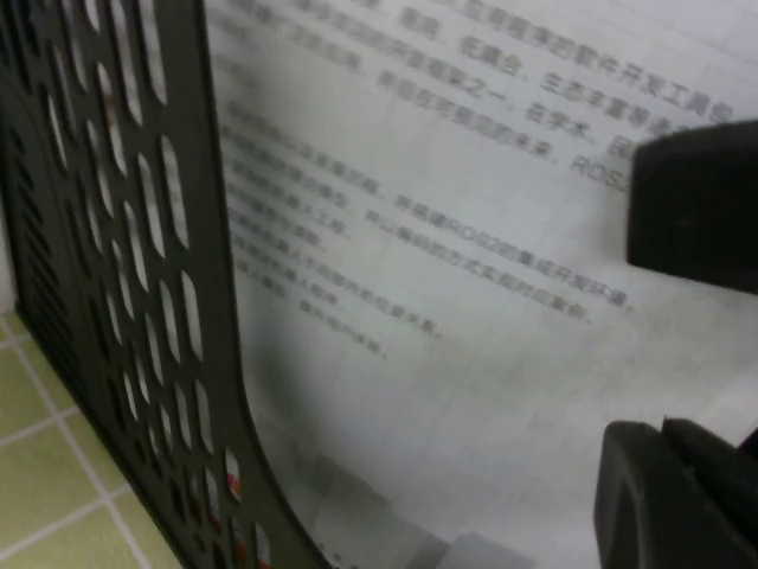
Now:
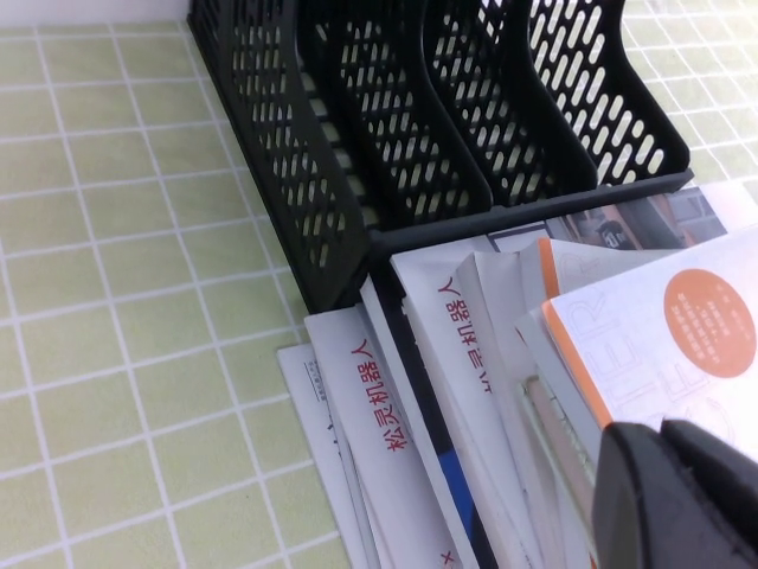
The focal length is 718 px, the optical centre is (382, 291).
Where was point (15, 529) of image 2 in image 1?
out of view
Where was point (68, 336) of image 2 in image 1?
out of view
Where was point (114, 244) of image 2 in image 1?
out of view
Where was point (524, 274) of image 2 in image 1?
out of view
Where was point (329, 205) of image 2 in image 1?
out of view
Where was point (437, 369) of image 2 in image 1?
out of view
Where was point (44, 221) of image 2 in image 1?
out of view
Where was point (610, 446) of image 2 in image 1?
on the gripper
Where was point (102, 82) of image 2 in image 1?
out of view
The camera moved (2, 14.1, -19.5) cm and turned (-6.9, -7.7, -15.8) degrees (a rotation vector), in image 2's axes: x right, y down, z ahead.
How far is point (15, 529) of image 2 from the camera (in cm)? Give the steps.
In image 1: out of view, so can't triangulate
Depth by eye: about 34.2 cm
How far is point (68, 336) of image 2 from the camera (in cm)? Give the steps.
In image 1: out of view, so can't triangulate
Depth by eye: about 39.7 cm
